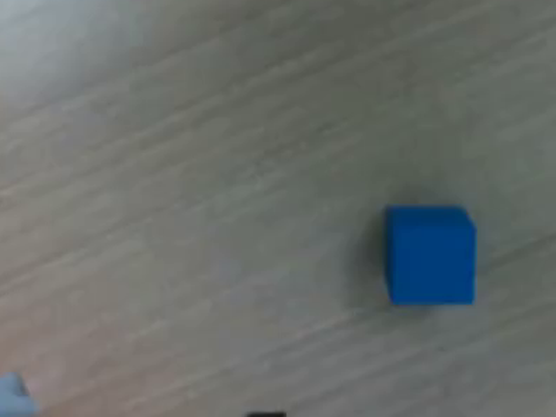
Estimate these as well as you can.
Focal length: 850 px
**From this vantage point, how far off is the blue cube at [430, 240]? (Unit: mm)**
260 millimeters

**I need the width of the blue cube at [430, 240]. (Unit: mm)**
27 millimeters

